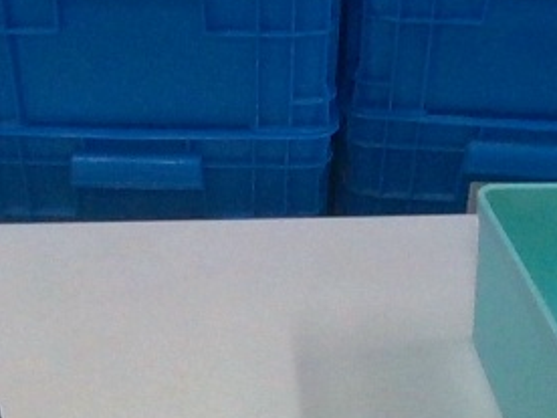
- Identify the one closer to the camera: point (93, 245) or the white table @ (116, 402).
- The white table @ (116, 402), it seems.
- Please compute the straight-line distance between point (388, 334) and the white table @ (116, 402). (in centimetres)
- Estimated: 16.8 centimetres.
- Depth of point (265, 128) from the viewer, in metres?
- It's about 0.636 metres away.
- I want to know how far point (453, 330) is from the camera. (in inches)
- Roughly 19.8 inches from the viewpoint.
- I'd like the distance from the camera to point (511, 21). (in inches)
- Depth: 24.7 inches.
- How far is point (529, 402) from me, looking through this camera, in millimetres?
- Somewhere near 386 millimetres.
